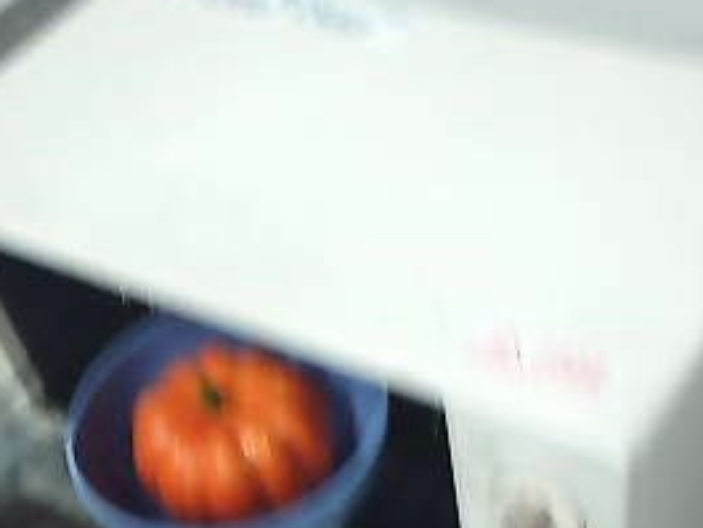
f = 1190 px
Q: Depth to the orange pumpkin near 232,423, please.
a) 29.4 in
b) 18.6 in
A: b
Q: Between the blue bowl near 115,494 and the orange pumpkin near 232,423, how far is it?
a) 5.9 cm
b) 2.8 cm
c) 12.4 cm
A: a
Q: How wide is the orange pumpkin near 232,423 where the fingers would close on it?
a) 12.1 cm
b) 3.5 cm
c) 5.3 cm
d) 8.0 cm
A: d
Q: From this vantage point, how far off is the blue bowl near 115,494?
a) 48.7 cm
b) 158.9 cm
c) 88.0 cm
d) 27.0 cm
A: a
